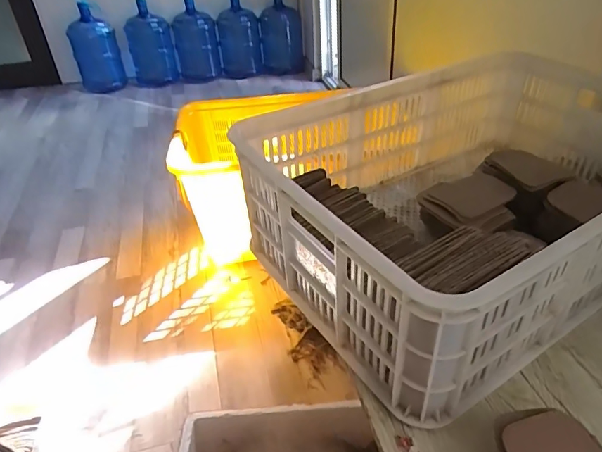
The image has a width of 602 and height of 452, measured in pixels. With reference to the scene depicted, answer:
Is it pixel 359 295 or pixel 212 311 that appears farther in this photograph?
pixel 212 311

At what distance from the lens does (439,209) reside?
71.9cm

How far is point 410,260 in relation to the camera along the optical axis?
0.46m

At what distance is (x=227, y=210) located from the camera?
1.68m

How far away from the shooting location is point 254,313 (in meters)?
1.50

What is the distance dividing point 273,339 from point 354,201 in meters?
0.81

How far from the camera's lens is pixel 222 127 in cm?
209.3

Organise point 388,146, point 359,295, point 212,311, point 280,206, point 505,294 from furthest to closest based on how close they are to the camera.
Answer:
point 212,311 > point 388,146 > point 280,206 > point 359,295 > point 505,294

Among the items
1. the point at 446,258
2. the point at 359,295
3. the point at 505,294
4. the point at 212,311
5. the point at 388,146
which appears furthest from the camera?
the point at 212,311

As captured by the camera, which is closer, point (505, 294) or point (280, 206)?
point (505, 294)

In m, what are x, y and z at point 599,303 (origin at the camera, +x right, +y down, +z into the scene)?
(0.415, 0.108, 0.623)

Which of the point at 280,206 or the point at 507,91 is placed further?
the point at 507,91

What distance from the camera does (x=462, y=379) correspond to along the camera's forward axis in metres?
0.46

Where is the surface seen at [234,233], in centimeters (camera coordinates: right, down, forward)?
(-24.3, 2.7, 179.2)

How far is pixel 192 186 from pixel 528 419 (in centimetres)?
129.6

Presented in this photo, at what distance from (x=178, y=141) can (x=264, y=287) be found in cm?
58.9

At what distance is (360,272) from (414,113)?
1.590 feet

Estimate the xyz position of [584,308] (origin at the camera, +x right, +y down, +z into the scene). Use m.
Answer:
(0.385, 0.112, 0.612)

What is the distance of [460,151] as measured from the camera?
983 millimetres

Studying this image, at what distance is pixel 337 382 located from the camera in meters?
1.22

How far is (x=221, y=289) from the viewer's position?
1655 mm

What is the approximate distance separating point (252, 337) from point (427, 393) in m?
1.04

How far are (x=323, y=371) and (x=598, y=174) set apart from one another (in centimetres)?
82.7
